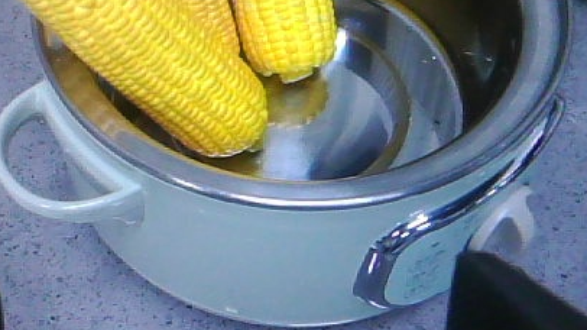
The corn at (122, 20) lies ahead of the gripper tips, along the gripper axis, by 18.1 cm.
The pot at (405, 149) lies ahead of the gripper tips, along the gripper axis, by 26.1 cm.
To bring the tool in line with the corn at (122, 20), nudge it left.
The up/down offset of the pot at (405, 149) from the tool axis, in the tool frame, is 8.7 cm down.
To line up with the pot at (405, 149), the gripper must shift right.
